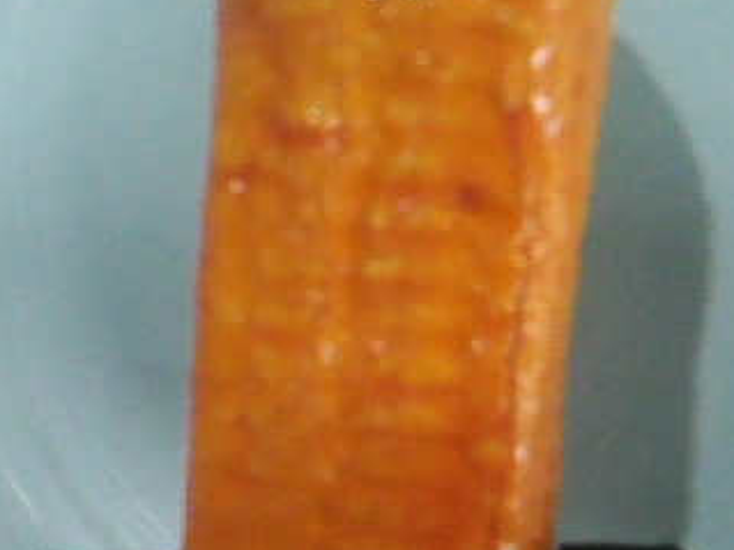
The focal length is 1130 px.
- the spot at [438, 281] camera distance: 10 centimeters
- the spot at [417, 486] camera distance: 10 centimeters
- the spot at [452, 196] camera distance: 10 centimeters
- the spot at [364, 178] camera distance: 10 centimeters
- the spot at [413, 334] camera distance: 10 centimeters
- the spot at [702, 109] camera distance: 15 centimeters
